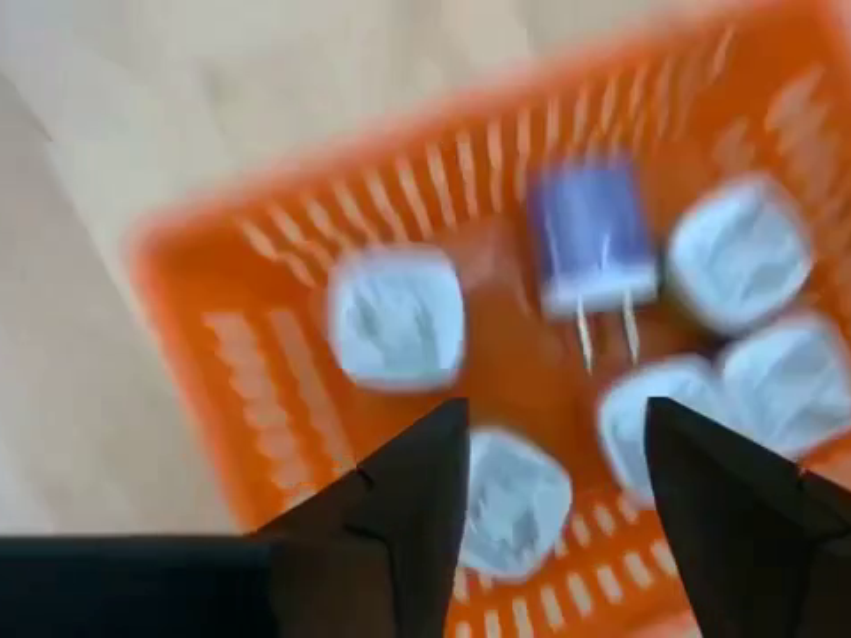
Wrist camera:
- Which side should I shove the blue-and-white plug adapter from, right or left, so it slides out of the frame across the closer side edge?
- left
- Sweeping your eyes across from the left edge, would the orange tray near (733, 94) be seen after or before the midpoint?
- after
